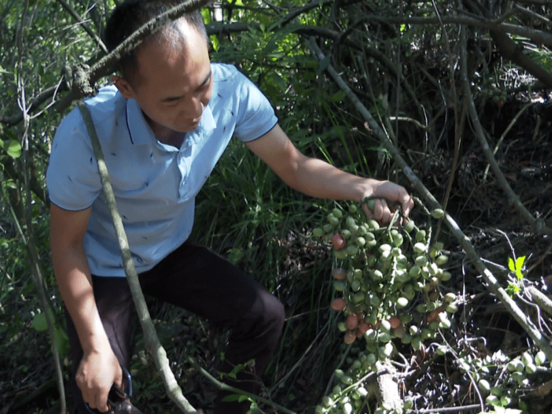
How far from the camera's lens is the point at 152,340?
1.22m

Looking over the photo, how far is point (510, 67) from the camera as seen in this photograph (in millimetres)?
2970

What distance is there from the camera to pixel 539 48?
2.86 meters

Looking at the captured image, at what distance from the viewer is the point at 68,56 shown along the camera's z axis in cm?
262

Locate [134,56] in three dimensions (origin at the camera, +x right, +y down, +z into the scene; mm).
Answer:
(-334, -356, 1623)

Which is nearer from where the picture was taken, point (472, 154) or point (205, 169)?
point (205, 169)

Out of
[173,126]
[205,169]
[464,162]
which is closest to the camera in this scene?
[173,126]

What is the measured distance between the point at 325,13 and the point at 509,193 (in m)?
1.23

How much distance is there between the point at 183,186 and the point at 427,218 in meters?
1.05

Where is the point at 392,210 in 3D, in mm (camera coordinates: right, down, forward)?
(304, 8, 1765)

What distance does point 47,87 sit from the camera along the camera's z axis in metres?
2.49

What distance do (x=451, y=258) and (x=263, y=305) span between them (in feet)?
2.34

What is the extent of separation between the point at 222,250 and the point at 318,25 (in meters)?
0.99

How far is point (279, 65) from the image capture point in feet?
8.96

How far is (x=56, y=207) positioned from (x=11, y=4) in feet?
4.00

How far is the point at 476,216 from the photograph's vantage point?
2.61m

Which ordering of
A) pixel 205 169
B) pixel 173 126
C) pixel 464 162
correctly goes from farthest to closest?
pixel 464 162, pixel 205 169, pixel 173 126

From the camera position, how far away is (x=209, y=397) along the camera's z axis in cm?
269

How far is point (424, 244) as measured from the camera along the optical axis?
1.69 metres

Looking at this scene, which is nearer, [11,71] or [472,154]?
[11,71]

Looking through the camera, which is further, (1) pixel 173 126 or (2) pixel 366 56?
(2) pixel 366 56

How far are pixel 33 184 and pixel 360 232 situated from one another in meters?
1.41

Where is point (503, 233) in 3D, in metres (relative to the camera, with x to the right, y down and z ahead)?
(0.73, 0.09, 2.14)
